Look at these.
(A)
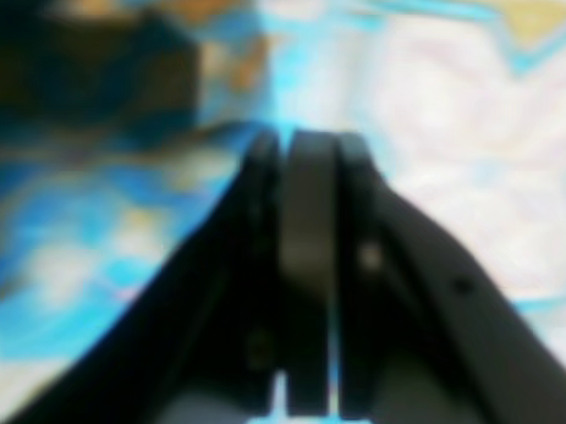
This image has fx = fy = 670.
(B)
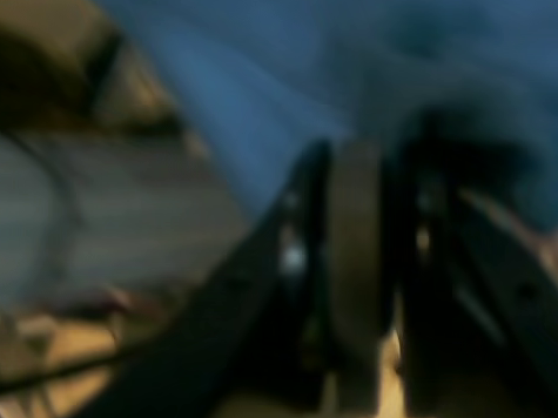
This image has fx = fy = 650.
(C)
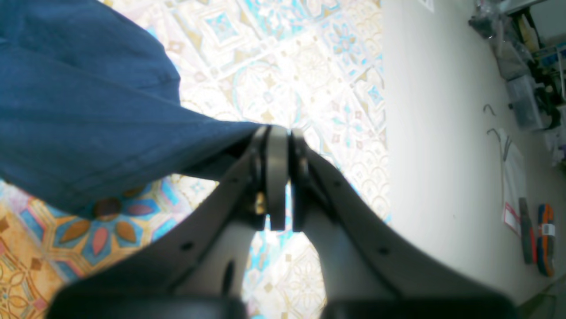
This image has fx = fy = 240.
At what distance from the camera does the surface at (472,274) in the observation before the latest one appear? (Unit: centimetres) 8.2 centimetres
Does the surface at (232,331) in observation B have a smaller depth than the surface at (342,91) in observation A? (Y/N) Y
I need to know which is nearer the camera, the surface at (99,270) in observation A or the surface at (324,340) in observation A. The surface at (324,340) in observation A
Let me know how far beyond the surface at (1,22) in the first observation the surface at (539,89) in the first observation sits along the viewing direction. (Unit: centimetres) 3.0 centimetres
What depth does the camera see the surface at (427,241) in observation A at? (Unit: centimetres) 8.8 centimetres
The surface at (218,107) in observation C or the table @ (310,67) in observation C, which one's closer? The surface at (218,107) in observation C
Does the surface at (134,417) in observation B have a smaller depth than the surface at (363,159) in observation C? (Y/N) Y
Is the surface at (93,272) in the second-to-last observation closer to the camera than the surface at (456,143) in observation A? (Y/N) N
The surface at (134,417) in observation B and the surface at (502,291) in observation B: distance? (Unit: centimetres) 4.4 centimetres
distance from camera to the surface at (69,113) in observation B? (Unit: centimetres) 126.5 centimetres
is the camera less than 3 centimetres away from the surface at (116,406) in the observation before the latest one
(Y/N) N
